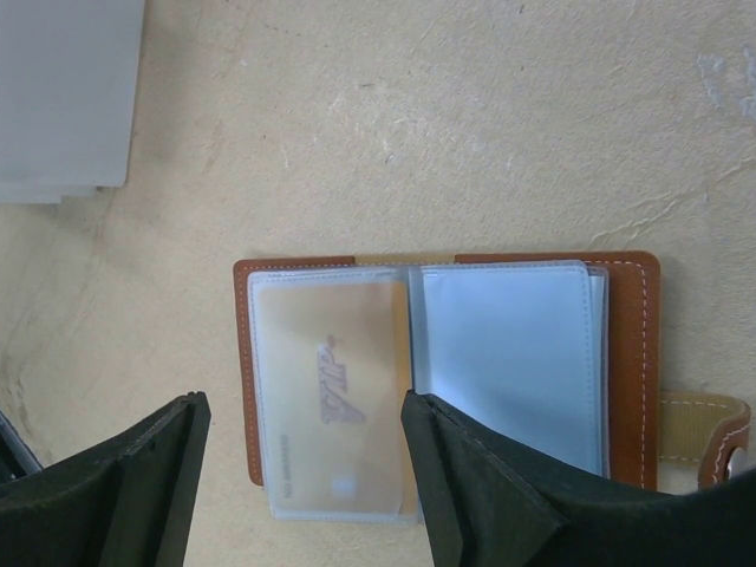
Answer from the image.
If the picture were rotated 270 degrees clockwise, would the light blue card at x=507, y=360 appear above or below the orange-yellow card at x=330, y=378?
above
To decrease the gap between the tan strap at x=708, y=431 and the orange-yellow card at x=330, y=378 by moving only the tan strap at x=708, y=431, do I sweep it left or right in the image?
left
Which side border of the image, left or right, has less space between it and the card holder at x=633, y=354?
right
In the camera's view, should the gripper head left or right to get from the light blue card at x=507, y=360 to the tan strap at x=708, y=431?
right
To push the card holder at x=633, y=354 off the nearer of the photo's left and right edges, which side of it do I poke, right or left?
left
